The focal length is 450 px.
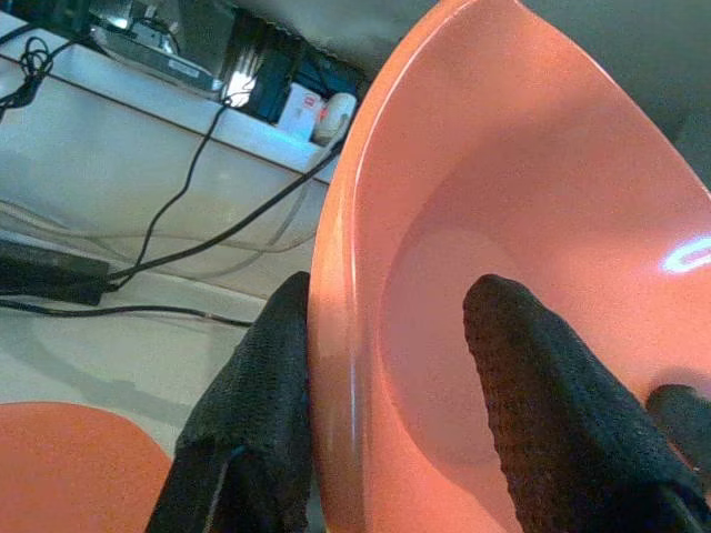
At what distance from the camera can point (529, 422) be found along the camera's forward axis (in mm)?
69

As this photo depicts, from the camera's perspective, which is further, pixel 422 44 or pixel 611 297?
pixel 611 297

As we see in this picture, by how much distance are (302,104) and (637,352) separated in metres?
0.476

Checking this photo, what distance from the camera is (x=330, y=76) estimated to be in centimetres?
56.0

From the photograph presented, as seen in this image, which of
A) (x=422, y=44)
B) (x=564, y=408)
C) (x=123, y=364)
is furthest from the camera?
(x=123, y=364)

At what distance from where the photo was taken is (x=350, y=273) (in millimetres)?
70

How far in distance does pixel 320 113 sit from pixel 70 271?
32.7 centimetres

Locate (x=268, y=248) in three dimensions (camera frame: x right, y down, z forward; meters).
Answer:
(-0.111, -0.025, 0.535)

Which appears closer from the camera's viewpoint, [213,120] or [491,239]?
[491,239]

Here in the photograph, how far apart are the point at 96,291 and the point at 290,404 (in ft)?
1.519

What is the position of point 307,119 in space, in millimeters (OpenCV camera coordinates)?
(-67, -187, 556)

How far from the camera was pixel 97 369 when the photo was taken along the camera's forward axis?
0.352 m

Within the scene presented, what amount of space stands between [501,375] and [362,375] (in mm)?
28

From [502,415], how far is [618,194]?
0.151 m

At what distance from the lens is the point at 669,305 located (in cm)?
19.2

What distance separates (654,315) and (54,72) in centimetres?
52.1

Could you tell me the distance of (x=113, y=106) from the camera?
1.477 feet

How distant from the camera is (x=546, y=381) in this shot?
68 millimetres

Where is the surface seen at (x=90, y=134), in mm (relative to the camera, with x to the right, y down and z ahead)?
(-275, -137, 450)

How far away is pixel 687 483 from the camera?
0.055 metres

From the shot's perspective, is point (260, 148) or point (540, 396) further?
point (260, 148)

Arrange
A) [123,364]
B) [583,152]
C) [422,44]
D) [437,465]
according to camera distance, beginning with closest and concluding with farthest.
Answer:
[422,44], [437,465], [583,152], [123,364]

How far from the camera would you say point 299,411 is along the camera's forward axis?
2.54 inches
